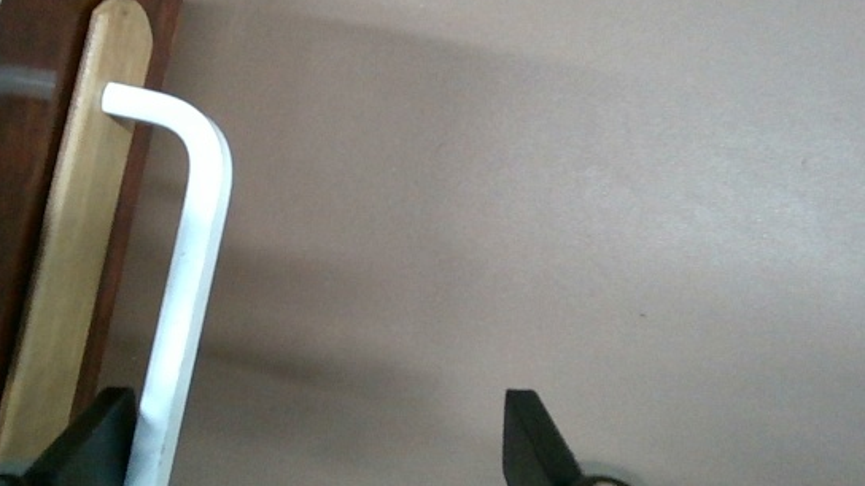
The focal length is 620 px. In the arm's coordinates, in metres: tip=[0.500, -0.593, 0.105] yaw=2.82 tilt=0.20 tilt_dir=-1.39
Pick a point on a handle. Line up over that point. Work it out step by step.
Handle: at (191, 277)
Spot straight below the gripper: (364, 348)
Error right in the picture: about -0.024 m
Error up in the picture: about 0.040 m
Picture right, in the arm's axes = (cos(yaw), sin(yaw)) = (cos(2.82), sin(2.82)) = (-0.949, 0.316)
Picture up, in the arm's axes = (-sin(yaw), cos(yaw)) = (-0.316, -0.949)
Move = error right * picture right + error up * picture up = -0.024 * (-0.949, 0.316) + 0.040 * (-0.316, -0.949) = (0.010, -0.046) m
New position = tip + move = (0.500, -0.593) + (0.010, -0.046) = (0.510, -0.639) m
Distance to move = sqrt(0.010^2 + (-0.046)^2) = 0.047 m
Lined up before moving (within 0.02 m)? 0.047 >= 0.02, so no
